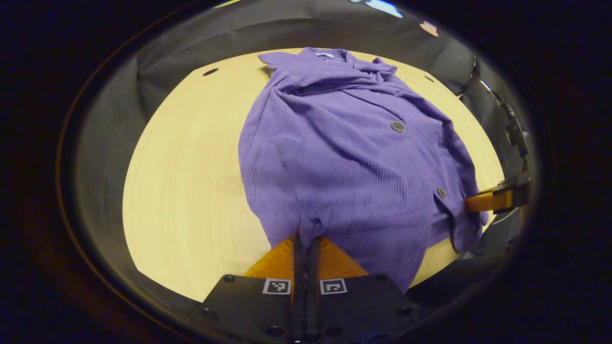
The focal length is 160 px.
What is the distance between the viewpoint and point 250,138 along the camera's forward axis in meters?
0.196

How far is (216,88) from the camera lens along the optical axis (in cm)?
28.3

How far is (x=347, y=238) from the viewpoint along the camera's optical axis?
14.8 cm

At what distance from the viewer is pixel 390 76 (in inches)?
9.96

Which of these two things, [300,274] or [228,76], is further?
[228,76]

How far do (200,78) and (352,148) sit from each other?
574mm

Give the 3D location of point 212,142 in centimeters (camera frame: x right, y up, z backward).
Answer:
(-15.0, 6.2, -20.9)

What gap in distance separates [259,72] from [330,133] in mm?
309

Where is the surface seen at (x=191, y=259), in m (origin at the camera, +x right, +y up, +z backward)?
(-0.161, -0.135, -0.139)

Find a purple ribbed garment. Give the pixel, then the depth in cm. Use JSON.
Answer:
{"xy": [349, 157], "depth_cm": 18.3}

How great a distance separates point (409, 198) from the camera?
158mm

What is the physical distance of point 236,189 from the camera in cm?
17.8

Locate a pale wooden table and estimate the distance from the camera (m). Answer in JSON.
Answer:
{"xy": [186, 162], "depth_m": 0.196}

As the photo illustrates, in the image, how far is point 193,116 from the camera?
0.793 feet

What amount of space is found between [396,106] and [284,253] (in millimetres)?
320

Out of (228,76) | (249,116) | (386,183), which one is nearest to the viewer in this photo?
(386,183)

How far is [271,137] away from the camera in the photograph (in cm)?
19.5
